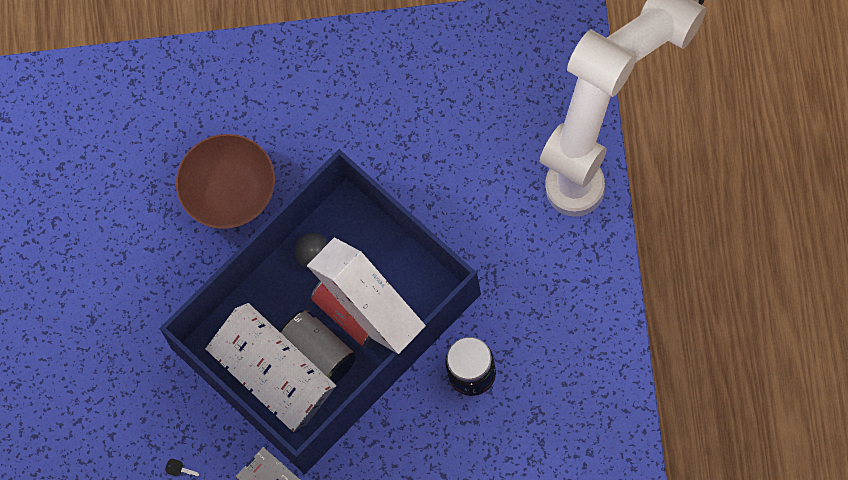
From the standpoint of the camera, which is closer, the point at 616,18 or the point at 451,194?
the point at 451,194

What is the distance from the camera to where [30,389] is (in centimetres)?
477.9

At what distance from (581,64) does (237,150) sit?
672 millimetres

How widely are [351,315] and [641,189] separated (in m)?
1.14

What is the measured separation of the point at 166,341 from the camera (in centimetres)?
478.7

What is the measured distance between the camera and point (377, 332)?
15.112ft

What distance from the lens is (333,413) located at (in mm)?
4608

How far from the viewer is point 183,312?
15.359ft

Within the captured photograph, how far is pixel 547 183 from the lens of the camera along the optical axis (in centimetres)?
478.5

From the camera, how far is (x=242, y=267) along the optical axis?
475.2 centimetres

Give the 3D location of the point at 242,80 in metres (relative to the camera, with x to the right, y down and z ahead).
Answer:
(-0.296, -0.260, 4.910)

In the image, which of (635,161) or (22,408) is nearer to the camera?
(22,408)

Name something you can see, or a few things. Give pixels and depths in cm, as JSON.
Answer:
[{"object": "jar", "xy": [470, 366], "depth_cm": 464.2}, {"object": "box", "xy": [270, 367], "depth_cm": 466.8}]

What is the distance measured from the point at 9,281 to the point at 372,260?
1.922ft

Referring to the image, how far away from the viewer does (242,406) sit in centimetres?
462.2

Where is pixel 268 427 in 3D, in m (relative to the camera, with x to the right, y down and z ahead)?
(-0.238, 0.287, 4.609)

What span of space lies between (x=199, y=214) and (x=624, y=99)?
3.877 ft
